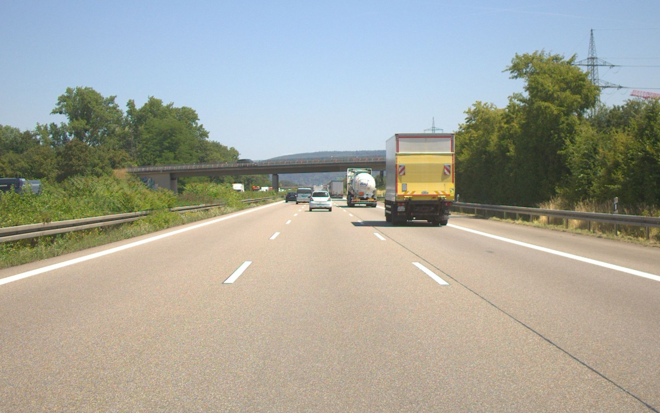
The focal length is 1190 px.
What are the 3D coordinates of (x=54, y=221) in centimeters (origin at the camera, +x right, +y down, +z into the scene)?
(-650, 35, 2810)

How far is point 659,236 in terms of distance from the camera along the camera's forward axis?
119ft

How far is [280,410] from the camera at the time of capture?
8219mm

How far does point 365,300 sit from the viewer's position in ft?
54.0

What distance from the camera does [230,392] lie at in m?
9.06

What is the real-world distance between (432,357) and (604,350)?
5.99ft

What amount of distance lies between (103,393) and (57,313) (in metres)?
5.61

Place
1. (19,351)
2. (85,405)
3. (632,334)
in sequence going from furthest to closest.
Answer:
(632,334) → (19,351) → (85,405)

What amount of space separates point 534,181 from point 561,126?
18.1 ft

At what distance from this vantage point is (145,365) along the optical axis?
1027 centimetres

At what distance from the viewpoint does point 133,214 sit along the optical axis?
39.5 metres

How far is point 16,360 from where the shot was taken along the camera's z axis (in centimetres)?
1053

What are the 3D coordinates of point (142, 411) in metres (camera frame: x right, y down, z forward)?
(-1.29, 1.40, 8.20)

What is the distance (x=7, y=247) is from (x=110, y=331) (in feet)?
39.4

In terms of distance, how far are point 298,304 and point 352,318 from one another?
1.73m

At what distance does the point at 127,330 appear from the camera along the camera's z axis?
504 inches

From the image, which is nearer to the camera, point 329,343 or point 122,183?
point 329,343

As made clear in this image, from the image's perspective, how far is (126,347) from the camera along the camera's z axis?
37.5ft

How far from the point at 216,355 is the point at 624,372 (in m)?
3.62

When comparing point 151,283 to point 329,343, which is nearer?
point 329,343

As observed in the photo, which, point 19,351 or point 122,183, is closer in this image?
point 19,351

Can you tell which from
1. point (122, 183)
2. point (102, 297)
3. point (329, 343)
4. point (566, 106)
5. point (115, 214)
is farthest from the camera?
point (566, 106)

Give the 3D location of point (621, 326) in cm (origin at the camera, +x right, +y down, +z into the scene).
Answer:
(330, 135, 1353)
